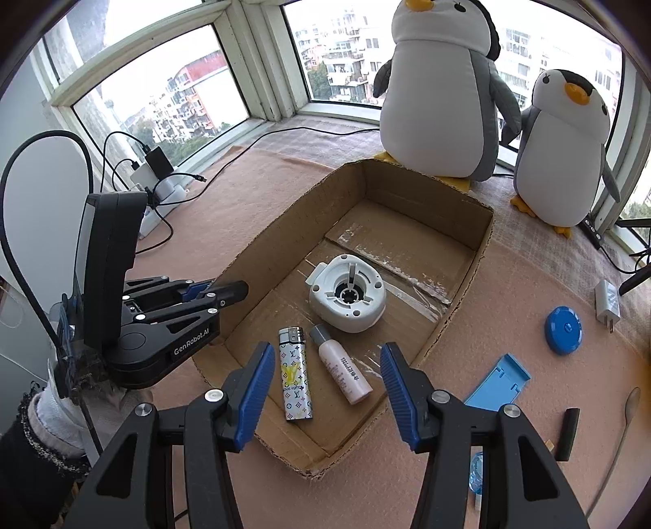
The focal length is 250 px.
- Does the gap between the lens and the surface at x=215, y=136 exceed 1m? Reply YES or NO.
- NO
- Does the gap between the lens and the grey cap at x=320, y=333 exceed 0.1m? Reply YES or NO.
- YES
- Does the gap between the lens and the open cardboard box at x=264, y=252 exceed 0.4m? Reply YES or NO.
- NO
- Does the gap between the lens and the blue tray at x=499, y=383 exceed 0.11m? Reply YES or NO.
- YES
- Does the gap between the lens and the patterned lighter at x=294, y=374 exceed 0.1m? Reply YES or NO.
- YES
- Does the gap between the lens and the surface at x=184, y=276 exceed 0.7m? Reply YES or NO.
- NO
